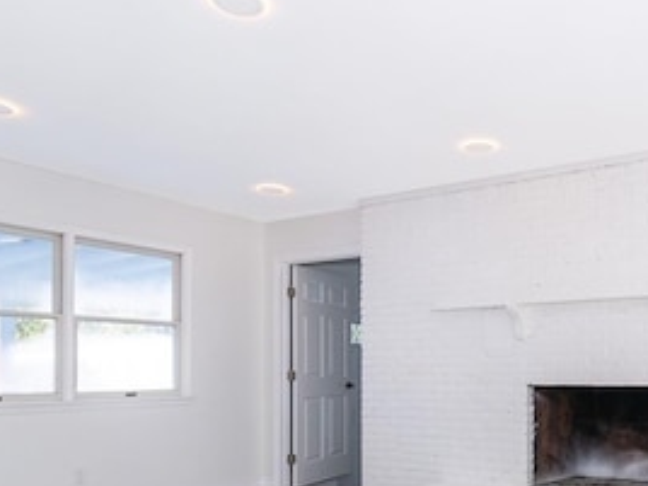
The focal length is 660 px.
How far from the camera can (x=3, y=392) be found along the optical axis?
4995mm

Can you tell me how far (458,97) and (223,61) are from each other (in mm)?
1105

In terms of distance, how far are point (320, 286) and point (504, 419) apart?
2.72 m

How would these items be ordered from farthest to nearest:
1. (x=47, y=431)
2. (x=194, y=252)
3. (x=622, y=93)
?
(x=194, y=252), (x=47, y=431), (x=622, y=93)

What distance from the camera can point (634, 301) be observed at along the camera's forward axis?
3917 millimetres

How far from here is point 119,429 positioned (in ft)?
17.7

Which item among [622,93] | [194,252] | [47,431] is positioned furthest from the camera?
[194,252]

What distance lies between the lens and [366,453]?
17.2 feet

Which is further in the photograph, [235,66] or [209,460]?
[209,460]

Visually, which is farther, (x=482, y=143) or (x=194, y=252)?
(x=194, y=252)

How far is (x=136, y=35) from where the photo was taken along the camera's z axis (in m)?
3.13

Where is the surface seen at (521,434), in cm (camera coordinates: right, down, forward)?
(137, 133, 433)

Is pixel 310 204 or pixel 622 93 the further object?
pixel 310 204

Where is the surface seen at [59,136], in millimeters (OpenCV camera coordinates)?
(-1476, -576, 4578)

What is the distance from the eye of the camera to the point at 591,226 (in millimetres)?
4151

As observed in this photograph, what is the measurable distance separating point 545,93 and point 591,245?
1.30 m

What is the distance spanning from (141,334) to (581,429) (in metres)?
3.57

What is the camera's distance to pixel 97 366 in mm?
5467

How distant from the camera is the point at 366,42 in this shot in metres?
2.98

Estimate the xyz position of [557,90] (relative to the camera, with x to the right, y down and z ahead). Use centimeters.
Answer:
(116, -75, 323)

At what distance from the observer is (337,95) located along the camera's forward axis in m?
3.56

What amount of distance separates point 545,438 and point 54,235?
3.82 meters

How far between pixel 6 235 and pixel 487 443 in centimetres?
360
